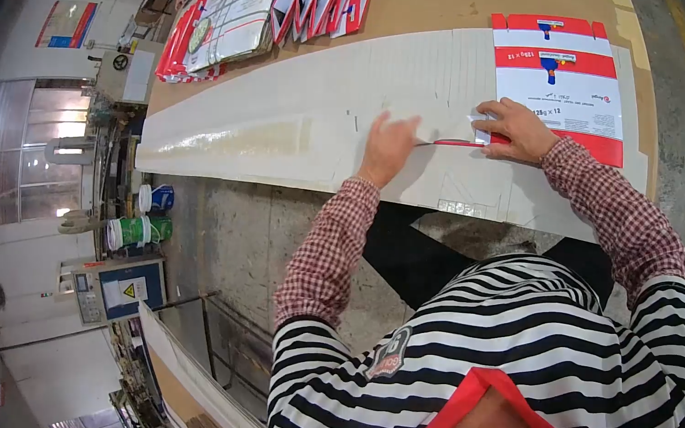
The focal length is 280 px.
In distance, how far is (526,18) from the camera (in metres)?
0.35

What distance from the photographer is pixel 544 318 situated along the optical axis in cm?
17.8

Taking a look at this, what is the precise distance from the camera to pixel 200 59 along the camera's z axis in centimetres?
89.0

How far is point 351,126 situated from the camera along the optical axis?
0.59 m

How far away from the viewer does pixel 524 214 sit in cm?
38.8

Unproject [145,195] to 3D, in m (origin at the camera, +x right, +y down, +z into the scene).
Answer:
(-2.409, -0.275, 2.832)

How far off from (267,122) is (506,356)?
0.78 m

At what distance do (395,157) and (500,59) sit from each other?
0.28 m

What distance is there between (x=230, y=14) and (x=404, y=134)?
84.4 cm

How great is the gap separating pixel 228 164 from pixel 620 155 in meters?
1.03

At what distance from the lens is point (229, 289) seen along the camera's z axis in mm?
2290

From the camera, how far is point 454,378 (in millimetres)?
177

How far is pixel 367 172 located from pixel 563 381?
409 mm

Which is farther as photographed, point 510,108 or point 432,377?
point 510,108

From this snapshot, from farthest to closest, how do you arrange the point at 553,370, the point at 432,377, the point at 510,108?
1. the point at 510,108
2. the point at 432,377
3. the point at 553,370

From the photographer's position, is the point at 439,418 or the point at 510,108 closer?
the point at 439,418

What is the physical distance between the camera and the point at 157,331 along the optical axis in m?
1.41

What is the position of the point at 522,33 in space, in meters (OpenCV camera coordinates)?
(0.320, -0.348, 0.363)

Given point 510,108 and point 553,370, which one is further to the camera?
point 510,108

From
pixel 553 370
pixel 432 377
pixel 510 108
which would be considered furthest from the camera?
pixel 510 108

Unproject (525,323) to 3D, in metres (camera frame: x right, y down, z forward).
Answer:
(0.151, 0.089, 0.186)

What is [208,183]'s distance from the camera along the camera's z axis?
2427 mm

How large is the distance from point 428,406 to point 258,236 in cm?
193.7
